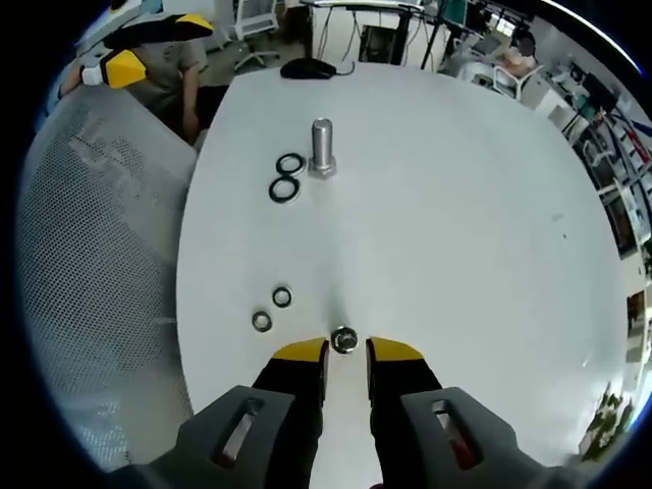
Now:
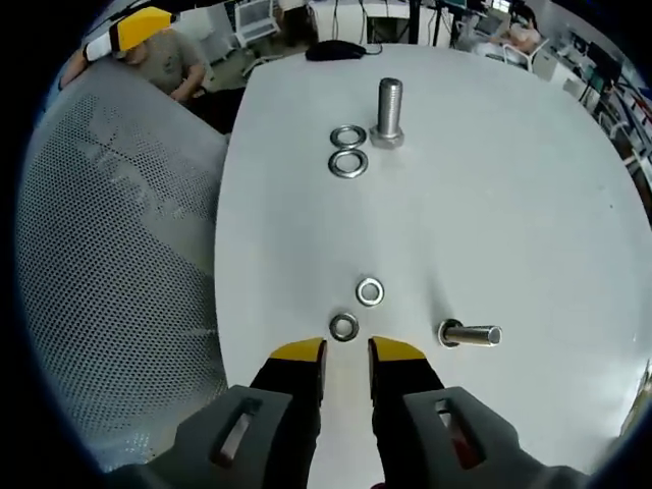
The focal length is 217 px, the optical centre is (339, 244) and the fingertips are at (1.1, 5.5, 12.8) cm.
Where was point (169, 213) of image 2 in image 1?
[144, 213]
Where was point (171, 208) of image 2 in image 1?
[146, 209]
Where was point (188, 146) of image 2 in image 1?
[163, 156]
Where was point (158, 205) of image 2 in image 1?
[136, 206]
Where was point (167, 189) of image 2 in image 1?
[144, 193]
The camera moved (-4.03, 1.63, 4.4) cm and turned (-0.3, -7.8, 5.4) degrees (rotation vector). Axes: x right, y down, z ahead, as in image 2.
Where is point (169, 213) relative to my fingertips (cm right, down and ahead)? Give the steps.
Match in image 1: (144, 213)
Lens distortion: too large to triangulate
Depth ≈ 16.1 cm
Right of the camera ≈ -16.6 cm
Down from the camera ≈ -3.0 cm
Offset = (right, down, depth) - fingertips = (-16.6, -3.0, 16.1) - (1.1, 5.5, 12.8) = (-17.7, -8.5, 3.3) cm
Would the fingertips close on that exact spot? no
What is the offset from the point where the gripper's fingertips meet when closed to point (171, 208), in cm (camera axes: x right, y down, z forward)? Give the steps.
Match in image 1: (146, 209)
Lens distortion: too large to triangulate
Depth ≈ 16.4 cm
Right of the camera ≈ -16.6 cm
Down from the camera ≈ -3.6 cm
Offset = (right, down, depth) - fingertips = (-16.6, -3.6, 16.4) - (1.1, 5.5, 12.8) = (-17.7, -9.1, 3.6) cm
Would the fingertips close on that exact spot? no
